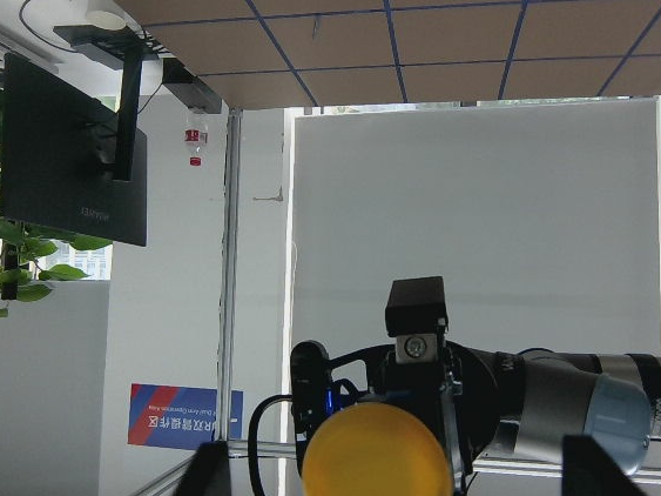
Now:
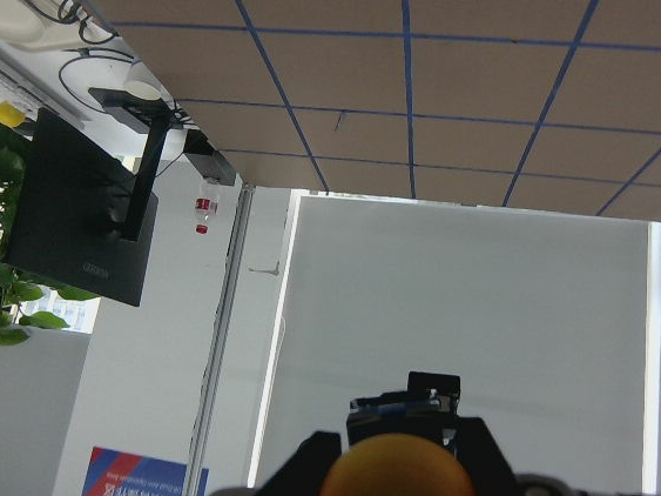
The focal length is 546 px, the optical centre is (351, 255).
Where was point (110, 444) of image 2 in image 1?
[147, 380]
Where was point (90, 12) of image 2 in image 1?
out of view
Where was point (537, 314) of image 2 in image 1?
[546, 208]
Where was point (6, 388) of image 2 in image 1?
[39, 341]
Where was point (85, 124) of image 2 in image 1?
[58, 66]
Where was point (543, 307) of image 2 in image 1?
[551, 200]
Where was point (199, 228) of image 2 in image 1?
[192, 161]
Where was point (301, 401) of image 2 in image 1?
[321, 319]
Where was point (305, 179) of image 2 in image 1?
[292, 96]
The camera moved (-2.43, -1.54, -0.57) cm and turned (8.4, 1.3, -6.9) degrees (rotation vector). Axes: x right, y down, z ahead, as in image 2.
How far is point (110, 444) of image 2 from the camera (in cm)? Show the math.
Same point in image 1: (147, 380)
Lens distortion: small
Without the rotation = (147, 380) rotated by (-8.4, -1.3, 6.9) degrees = (104, 441)
Disparity in x = 104 − 110 = -6 px, too small to triangulate
Estimated depth ≈ 244.2 cm
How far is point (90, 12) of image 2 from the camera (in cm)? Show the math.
Same point in image 1: out of view, so can't triangulate
Estimated depth ≈ 87.8 cm
